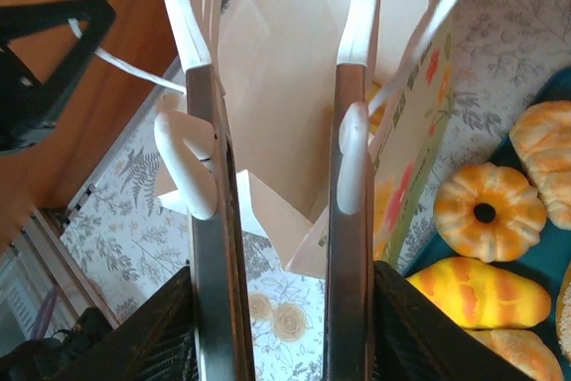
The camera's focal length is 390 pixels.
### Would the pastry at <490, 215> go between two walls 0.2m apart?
yes

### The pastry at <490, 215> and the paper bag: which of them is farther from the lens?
My answer is the pastry.

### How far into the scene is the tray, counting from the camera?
Close to 0.336m.

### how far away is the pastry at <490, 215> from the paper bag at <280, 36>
Straight line: 0.238m.

